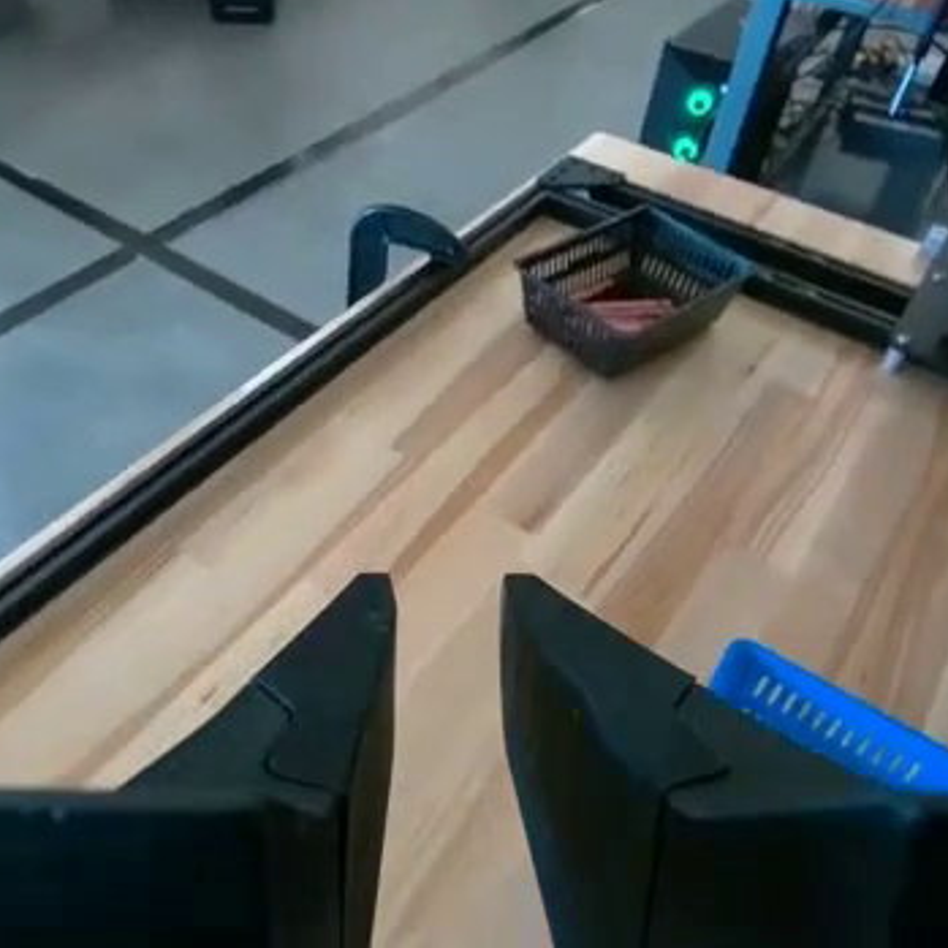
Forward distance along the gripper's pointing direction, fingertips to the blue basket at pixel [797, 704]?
Approximately 25.4 centimeters.

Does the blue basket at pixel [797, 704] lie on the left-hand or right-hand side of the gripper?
Right, judging by the image.

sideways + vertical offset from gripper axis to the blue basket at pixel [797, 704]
It's 18.9 centimeters right and 19.1 centimeters down in the gripper's frame.

